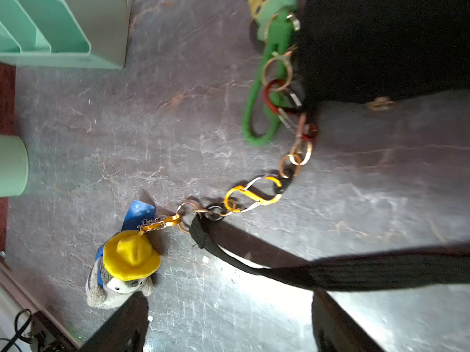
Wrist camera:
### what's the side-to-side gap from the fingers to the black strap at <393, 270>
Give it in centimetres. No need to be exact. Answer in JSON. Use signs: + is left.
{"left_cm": -12}

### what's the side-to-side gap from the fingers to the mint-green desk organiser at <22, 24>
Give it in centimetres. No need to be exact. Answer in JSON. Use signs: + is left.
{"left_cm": 28}

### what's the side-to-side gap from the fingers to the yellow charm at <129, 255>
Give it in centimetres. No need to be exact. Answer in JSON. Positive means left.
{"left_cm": 10}

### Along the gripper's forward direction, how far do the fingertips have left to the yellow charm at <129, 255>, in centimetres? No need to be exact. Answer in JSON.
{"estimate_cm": 10}

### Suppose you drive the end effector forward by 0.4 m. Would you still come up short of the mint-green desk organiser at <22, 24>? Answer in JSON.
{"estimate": false}

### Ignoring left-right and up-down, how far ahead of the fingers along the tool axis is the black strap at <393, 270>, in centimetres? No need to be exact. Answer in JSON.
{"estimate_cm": 5}

